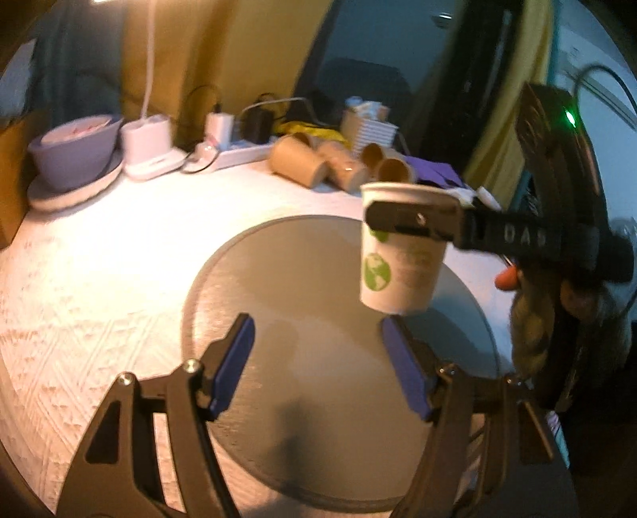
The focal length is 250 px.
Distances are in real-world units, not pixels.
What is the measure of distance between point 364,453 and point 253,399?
8.2 cm

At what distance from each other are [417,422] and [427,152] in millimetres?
1275

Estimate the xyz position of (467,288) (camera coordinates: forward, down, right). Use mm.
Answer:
(289, 40, 210)

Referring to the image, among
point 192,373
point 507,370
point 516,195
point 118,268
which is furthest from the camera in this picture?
point 516,195

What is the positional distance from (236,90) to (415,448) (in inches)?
21.13

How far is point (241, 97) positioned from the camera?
36.4 centimetres

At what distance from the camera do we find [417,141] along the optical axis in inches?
40.31

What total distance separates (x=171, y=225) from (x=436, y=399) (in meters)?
0.275

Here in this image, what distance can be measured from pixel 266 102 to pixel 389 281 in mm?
399

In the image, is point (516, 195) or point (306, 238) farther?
point (516, 195)

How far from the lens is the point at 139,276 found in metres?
0.175

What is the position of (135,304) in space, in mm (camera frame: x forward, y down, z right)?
(156, 36, -144)

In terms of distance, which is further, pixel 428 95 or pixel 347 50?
pixel 428 95

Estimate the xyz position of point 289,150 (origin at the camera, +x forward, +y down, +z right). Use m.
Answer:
(0.359, -0.173, -0.042)

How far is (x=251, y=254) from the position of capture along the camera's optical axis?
23.5 centimetres

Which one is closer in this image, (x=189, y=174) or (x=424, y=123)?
(x=189, y=174)

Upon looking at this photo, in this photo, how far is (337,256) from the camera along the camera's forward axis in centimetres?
26.7

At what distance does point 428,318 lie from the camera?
23.2 centimetres

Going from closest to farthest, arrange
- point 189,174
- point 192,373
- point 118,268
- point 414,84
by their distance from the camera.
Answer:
point 192,373
point 118,268
point 189,174
point 414,84

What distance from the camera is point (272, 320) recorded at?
0.186m

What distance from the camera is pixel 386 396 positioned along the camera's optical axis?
159 mm

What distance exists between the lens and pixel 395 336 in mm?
102

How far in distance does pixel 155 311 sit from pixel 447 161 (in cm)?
131.6
